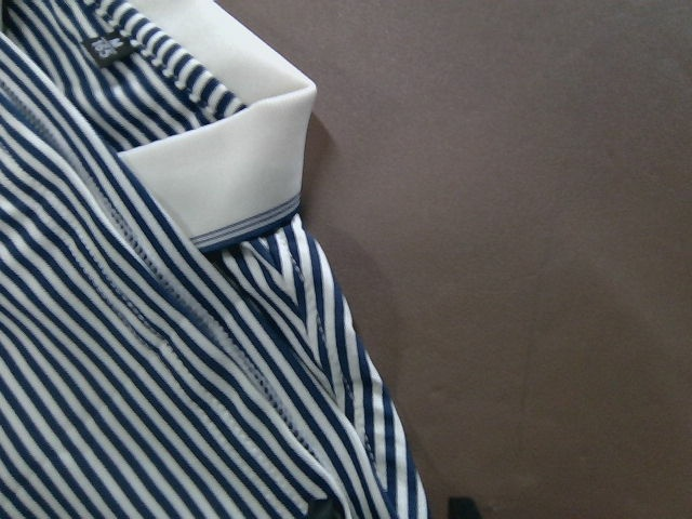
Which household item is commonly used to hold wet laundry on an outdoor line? A clothes peg
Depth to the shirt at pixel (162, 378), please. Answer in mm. 162mm
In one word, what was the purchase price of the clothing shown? Indeterminable; the photo cannot show it.
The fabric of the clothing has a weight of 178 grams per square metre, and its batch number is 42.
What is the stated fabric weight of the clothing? 178 grams per square metre
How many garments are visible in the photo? There is one garment visible.
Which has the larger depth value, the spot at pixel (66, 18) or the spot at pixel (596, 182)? the spot at pixel (66, 18)
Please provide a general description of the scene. A garment with dark blue and white stripes and a white collar lies on a plain brown surface. It occupies the left side of the view, while the right side is largely empty. Small dark shapes, probably the tips of a gripper, appear at the bottom edge.
